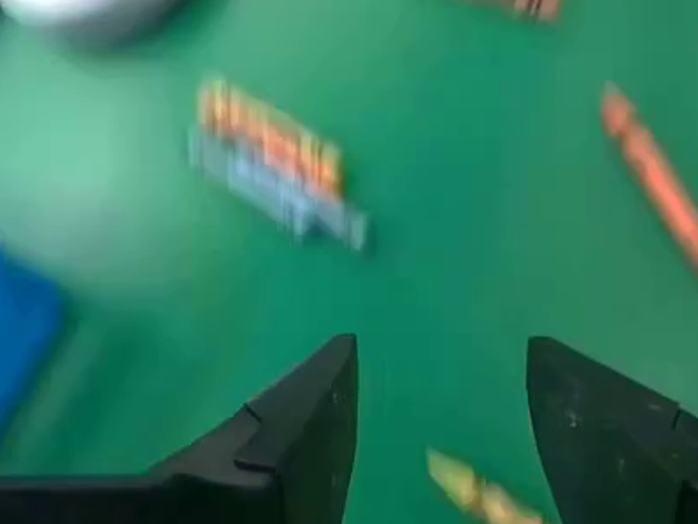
the yellow crayon located at <490, 505> camera distance:
20 centimeters
finger alignment to the yellow crayon located at <490, 505>:
2 centimeters to the right / 9 centimeters down
